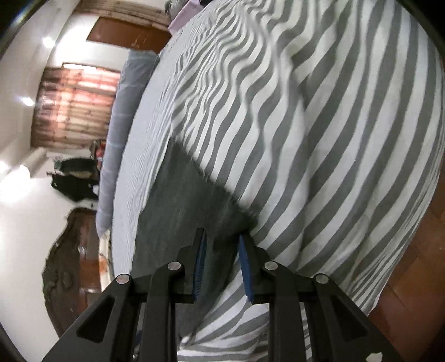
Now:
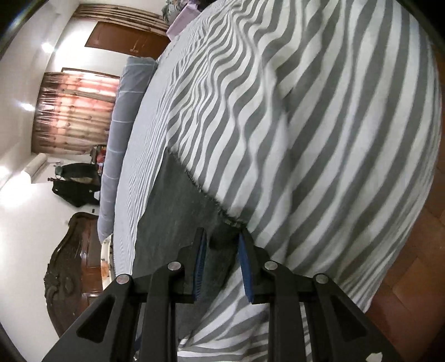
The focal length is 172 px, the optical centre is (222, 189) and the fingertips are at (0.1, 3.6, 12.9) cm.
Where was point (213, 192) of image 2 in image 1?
[222, 181]
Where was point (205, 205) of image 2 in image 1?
[213, 195]
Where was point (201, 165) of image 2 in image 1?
[209, 154]
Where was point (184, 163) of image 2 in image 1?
[190, 153]
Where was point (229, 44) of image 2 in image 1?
[239, 33]
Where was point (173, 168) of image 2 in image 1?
[178, 157]
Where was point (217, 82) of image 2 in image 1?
[227, 70]
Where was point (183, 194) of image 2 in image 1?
[189, 183]
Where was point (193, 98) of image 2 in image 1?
[200, 87]
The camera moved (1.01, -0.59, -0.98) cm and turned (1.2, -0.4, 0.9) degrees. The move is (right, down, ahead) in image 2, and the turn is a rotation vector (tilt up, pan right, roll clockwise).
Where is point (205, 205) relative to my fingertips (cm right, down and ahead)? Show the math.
Match in image 1: (213, 195)
Lens distortion: small
Corrected for the turn = (213, 195) rotated by (-1.2, 0.4, -0.9) degrees = (214, 199)
Parallax in x = 214 - 205 = 9 px, too small to triangulate
Depth ≈ 13.8 cm
Right of the camera = (x - centre x) · depth / focal length = (205 - 222) · 13.8 / 172 = -1.4 cm
Down from the camera = (y - centre y) · depth / focal length = (205 - 189) · 13.8 / 172 = 1.3 cm
Offset = (right, down, depth) - fingertips = (-1.4, 1.3, 13.8) - (0.1, 3.6, 12.9) = (-1.5, -2.3, 0.9) cm
Is that point where the fingertips would close? no
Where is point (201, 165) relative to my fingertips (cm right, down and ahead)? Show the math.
Match in image 1: (209, 154)
Lens distortion: small
Corrected for the turn = (209, 154) rotated by (-1.2, 0.4, -0.9) degrees = (210, 158)
Parallax in x = 210 - 201 = 9 px, too small to triangulate
Depth ≈ 15.9 cm
Right of the camera = (x - centre x) · depth / focal length = (201 - 222) · 15.9 / 172 = -1.9 cm
Down from the camera = (y - centre y) · depth / focal length = (165 - 189) · 15.9 / 172 = -2.2 cm
Offset = (right, down, depth) - fingertips = (-1.9, -2.2, 15.9) - (0.1, 3.6, 12.9) = (-2.0, -5.8, 3.0) cm
Is that point where the fingertips would close? no
